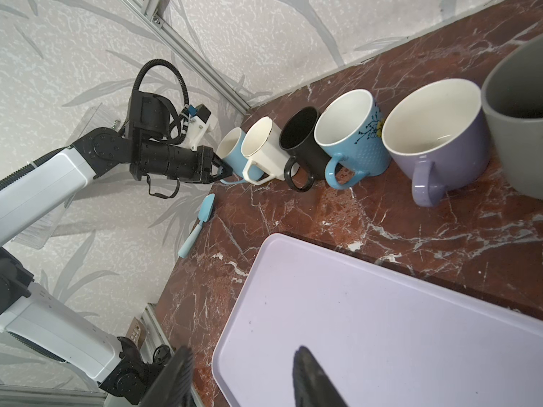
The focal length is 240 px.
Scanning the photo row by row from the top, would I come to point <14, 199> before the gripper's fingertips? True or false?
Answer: True
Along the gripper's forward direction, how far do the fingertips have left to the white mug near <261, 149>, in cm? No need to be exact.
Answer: About 39cm
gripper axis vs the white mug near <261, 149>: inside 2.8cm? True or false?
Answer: False
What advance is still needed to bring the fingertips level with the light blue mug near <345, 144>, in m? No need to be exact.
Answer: About 0.25m
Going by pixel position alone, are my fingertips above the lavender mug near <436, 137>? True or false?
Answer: False
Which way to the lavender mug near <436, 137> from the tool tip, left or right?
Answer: Right
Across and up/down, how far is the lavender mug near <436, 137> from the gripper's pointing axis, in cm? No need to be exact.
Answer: 25cm to the right / 3cm up
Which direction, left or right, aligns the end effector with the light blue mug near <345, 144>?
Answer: Right
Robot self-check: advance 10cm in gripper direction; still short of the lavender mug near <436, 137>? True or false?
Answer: True
